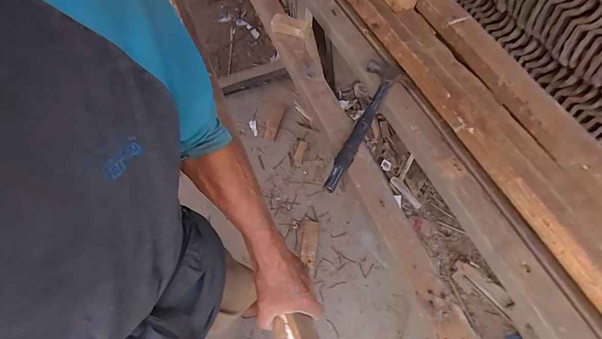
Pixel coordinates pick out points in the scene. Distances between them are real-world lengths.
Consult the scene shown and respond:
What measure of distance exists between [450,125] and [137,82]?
58.4 cm

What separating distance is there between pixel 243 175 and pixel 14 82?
0.311 m

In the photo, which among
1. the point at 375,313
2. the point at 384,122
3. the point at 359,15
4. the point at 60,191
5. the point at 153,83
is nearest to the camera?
the point at 60,191

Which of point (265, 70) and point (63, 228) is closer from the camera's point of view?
point (63, 228)

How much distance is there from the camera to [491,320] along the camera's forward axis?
4.042ft

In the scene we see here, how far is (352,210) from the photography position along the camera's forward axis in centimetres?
138.9

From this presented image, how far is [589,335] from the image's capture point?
0.487 meters

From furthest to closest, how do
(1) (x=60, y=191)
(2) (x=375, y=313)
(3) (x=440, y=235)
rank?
(3) (x=440, y=235), (2) (x=375, y=313), (1) (x=60, y=191)

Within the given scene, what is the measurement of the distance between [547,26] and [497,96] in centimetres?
95.8

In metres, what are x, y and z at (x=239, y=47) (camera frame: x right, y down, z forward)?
(-0.362, -0.720, 1.907)

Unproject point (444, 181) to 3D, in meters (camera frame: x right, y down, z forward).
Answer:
(0.271, 0.022, 0.609)

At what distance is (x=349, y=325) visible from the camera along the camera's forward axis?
119.6 cm

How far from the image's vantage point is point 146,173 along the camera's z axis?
0.875 ft

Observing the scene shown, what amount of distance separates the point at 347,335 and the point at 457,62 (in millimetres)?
983

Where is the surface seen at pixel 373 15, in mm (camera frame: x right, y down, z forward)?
(172, -364, 765)

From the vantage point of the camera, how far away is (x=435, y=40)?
0.738 metres

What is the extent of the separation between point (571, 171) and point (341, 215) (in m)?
0.904

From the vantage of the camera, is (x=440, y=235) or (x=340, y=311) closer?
(x=340, y=311)

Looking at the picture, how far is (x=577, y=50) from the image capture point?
46.23 inches

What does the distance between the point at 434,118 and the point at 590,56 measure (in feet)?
3.041

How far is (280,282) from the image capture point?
0.468 meters

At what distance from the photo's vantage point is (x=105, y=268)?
25.4 cm

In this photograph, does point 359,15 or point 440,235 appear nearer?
point 359,15
